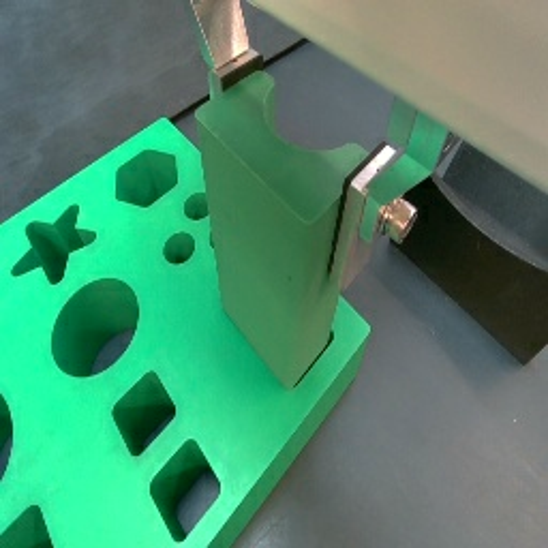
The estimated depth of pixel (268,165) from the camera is 111 millimeters.
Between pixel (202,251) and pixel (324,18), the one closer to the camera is pixel (324,18).
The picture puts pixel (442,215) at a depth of 241 millimeters.
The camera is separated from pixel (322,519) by 199 millimeters.
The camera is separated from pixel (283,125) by 376 millimeters.
